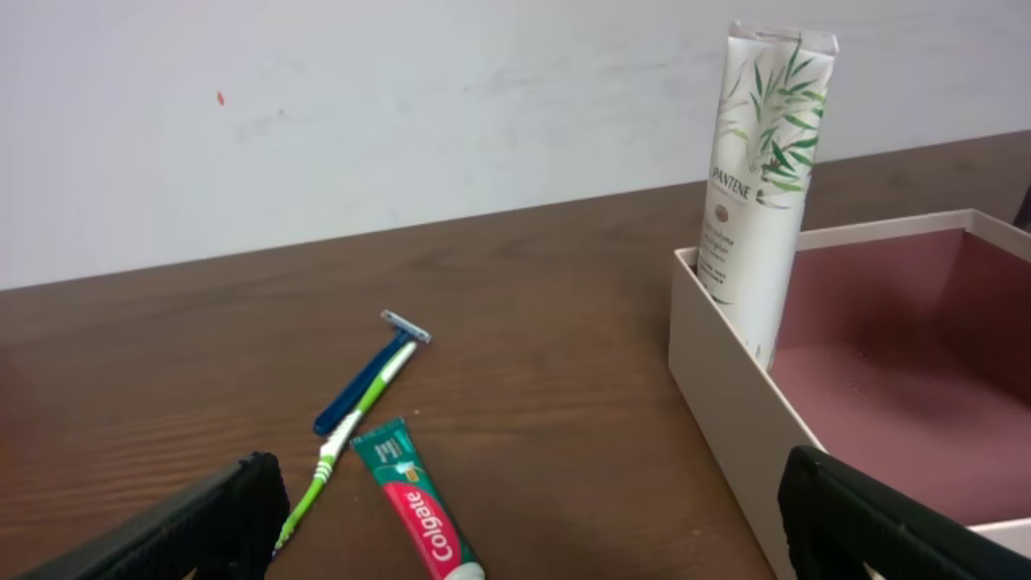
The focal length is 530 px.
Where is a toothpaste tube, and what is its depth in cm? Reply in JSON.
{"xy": [384, 448], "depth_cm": 31.4}
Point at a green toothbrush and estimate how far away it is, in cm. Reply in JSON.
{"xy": [334, 443], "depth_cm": 32.1}
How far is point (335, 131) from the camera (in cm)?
54.9
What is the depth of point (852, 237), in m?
0.32
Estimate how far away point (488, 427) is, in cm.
33.6
